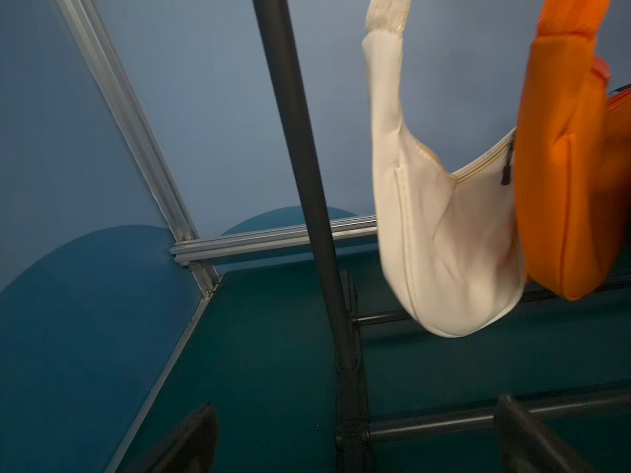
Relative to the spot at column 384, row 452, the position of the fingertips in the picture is higher.
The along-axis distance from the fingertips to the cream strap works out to 100 millimeters.
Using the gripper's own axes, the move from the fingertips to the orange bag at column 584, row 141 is 124 millimeters right, 68 millimeters up and 93 millimeters forward.
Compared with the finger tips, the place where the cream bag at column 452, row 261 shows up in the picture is higher.
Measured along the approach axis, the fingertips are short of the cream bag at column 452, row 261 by 131 millimeters.
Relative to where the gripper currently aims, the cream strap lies 17 millimeters right and 124 millimeters up.
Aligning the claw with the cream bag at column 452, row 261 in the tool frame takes 80 millimeters right and 23 millimeters down.
